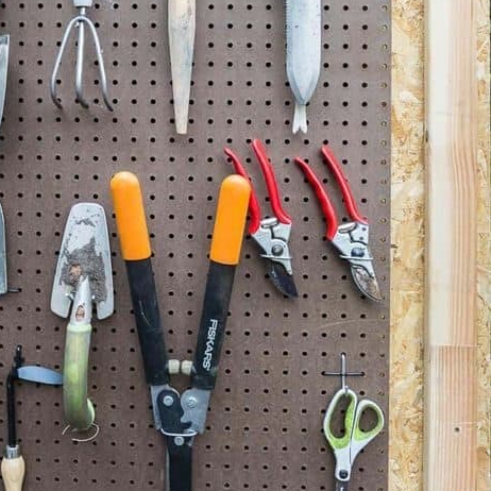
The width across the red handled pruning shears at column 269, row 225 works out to 6 centimetres.
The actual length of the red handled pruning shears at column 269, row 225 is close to 21 centimetres.
